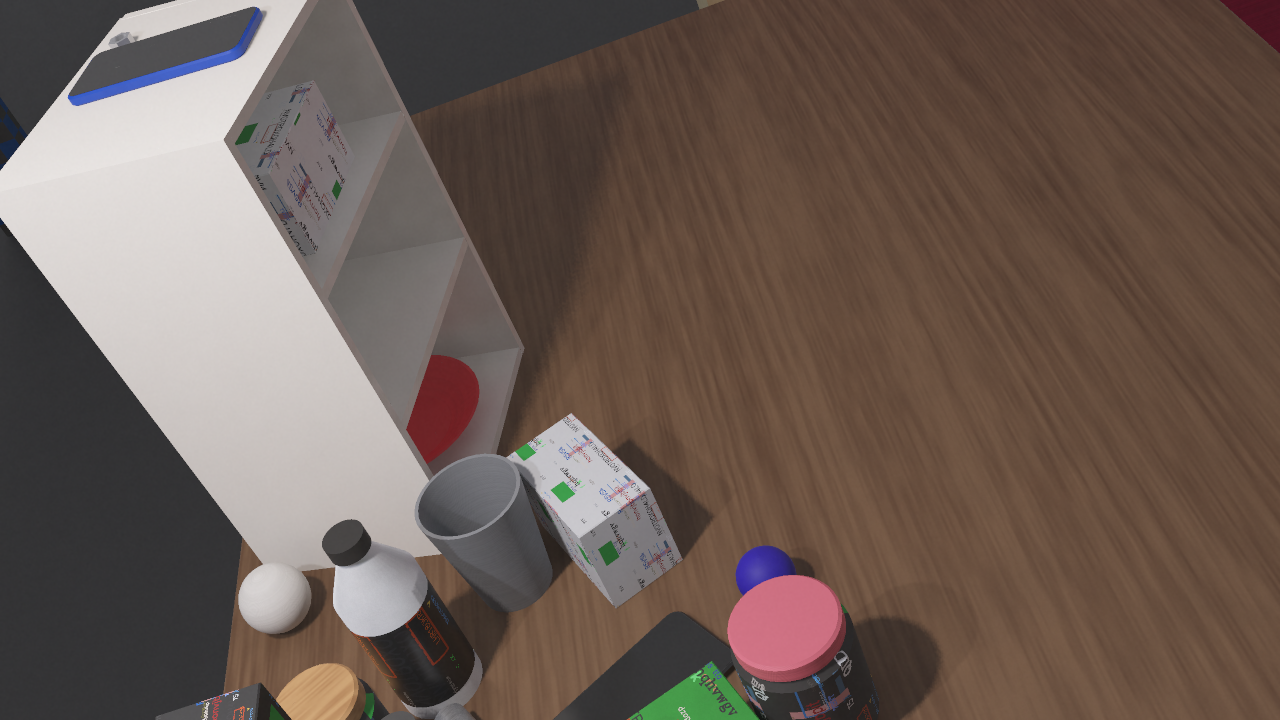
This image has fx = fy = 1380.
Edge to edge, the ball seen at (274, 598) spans 6 cm.
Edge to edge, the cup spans 7 cm.
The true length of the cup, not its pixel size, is 12 cm.
